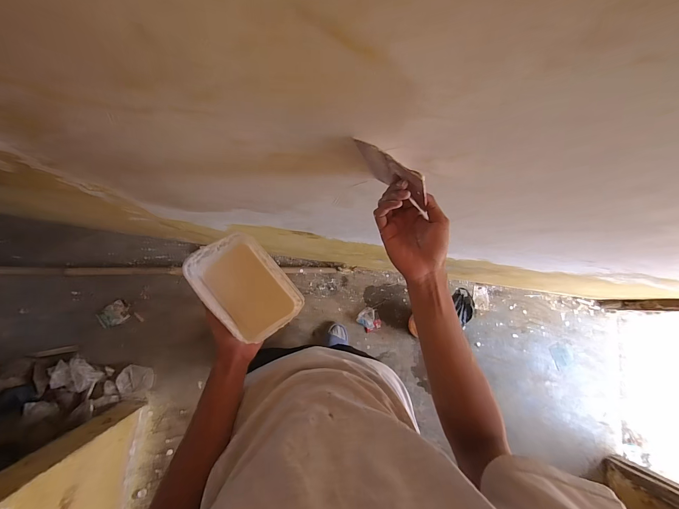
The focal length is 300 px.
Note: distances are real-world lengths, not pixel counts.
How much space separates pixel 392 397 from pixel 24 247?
164.5 cm

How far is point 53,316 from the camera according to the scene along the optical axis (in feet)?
4.181

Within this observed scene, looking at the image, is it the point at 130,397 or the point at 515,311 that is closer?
the point at 130,397

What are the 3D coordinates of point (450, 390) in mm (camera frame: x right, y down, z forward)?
(152, 185, 412)

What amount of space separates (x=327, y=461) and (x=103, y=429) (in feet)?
3.515

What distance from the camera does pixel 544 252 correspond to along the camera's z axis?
0.973 metres

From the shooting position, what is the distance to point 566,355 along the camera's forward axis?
157.0cm

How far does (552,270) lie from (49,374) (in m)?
1.914

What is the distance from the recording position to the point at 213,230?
1025 mm

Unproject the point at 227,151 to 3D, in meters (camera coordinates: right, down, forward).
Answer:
(-0.172, -0.158, 0.464)

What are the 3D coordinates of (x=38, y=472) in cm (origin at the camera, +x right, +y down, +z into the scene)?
(-74.5, 54.0, 74.7)

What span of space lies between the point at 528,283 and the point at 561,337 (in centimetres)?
34.4

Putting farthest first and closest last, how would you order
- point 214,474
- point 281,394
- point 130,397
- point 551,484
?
1. point 130,397
2. point 281,394
3. point 214,474
4. point 551,484

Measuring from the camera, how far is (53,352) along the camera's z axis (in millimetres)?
1210

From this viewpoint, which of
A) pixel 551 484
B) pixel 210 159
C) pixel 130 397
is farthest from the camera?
pixel 130 397

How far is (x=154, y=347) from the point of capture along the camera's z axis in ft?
4.322

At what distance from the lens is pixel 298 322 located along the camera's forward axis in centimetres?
140.4

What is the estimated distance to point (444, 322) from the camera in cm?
41.0

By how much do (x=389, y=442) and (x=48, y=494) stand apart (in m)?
1.007

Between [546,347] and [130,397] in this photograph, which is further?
[546,347]

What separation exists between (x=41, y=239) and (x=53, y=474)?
0.962 metres

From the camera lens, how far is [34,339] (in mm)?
1267

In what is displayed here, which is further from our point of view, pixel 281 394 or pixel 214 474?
pixel 281 394
